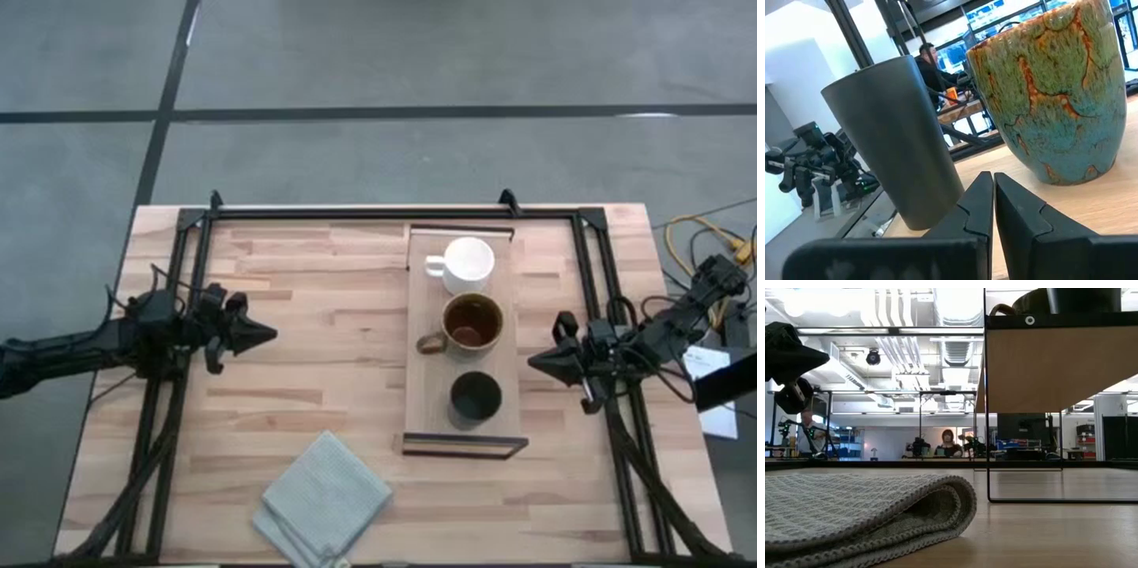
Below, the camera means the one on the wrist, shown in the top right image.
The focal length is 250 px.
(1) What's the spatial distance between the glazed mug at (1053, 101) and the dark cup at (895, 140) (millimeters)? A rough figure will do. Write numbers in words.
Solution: One hundred thirteen millimetres.
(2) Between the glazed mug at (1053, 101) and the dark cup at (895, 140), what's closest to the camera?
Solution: The glazed mug.
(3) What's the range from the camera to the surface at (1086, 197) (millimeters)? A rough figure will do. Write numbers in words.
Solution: One hundred fifty-eight millimetres.
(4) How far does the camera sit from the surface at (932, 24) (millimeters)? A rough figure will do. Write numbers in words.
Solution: Four thousand six hundred ninety-four millimetres.
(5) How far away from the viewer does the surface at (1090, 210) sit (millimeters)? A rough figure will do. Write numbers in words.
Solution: One hundred forty-six millimetres.
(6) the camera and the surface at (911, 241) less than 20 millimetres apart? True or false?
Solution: False.
